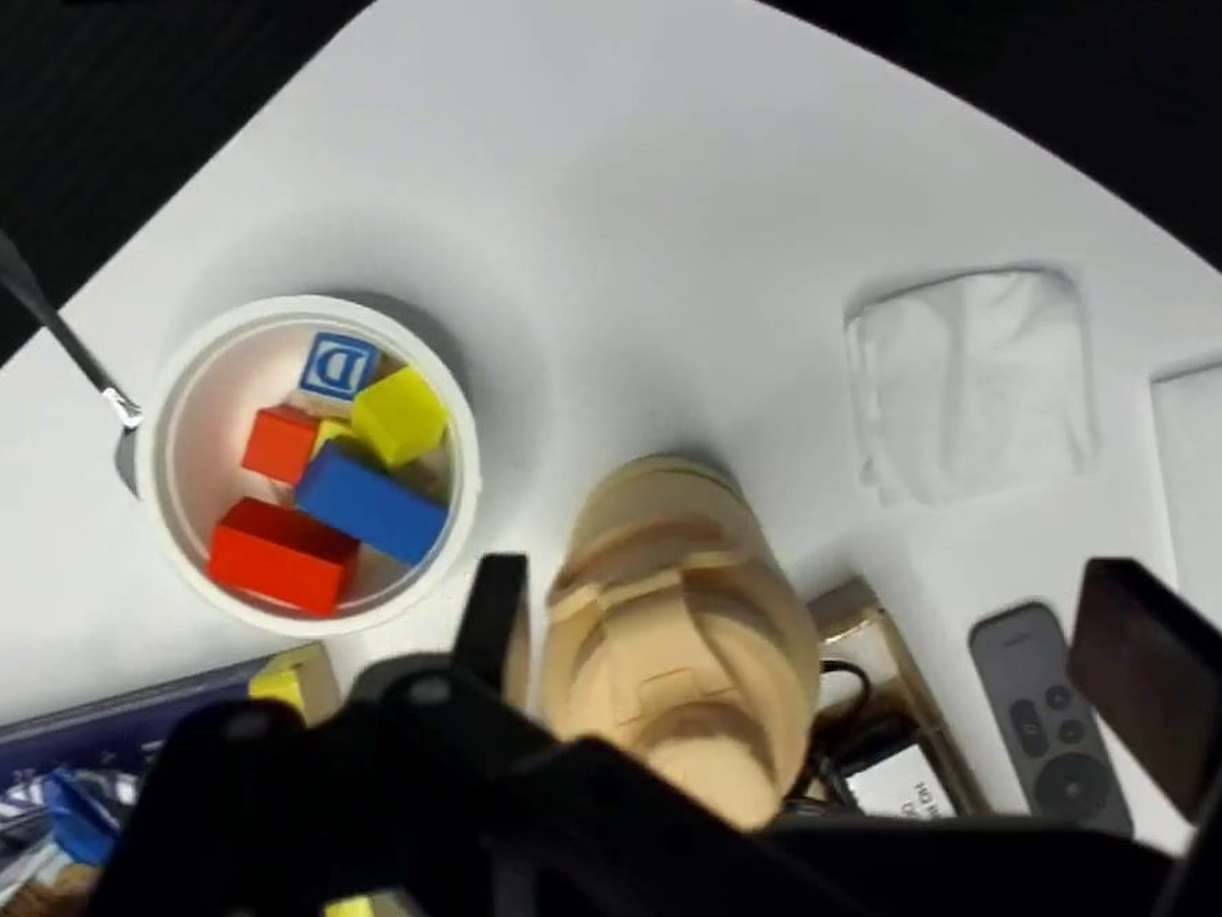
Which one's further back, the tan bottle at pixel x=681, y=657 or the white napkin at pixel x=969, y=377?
The white napkin lies farther out.
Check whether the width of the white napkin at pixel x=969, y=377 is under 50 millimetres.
no
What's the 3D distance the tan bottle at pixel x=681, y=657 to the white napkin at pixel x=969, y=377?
Roughly 294 millimetres in a straight line.
